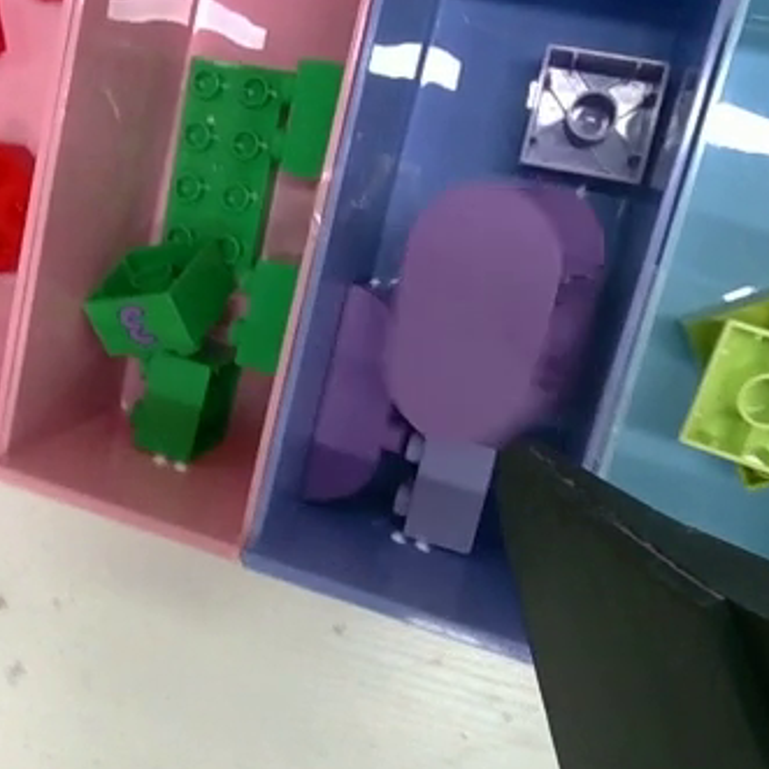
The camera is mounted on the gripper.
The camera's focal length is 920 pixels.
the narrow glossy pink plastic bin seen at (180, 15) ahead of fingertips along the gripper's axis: 0.176 m
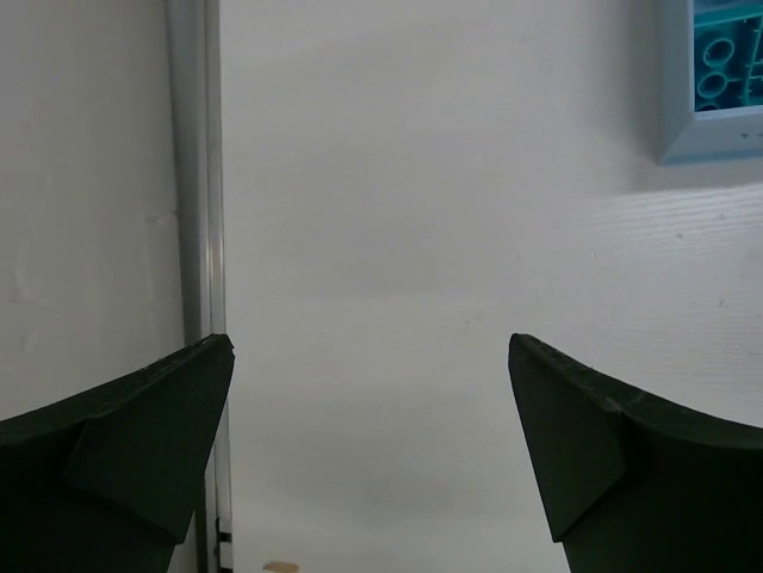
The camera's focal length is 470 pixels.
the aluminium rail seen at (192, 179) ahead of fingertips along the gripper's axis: 0.262 m
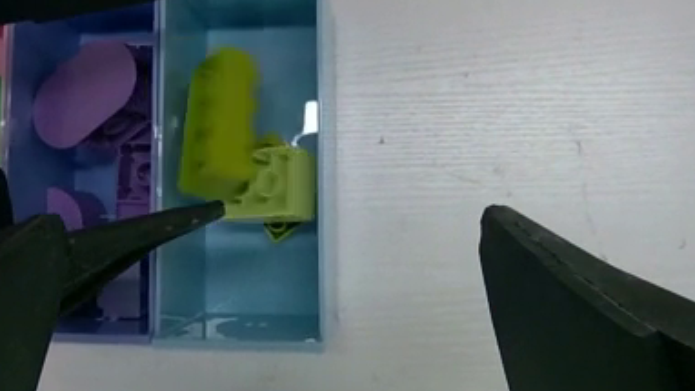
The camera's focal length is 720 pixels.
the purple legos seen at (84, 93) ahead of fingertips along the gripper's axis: 0.151 m
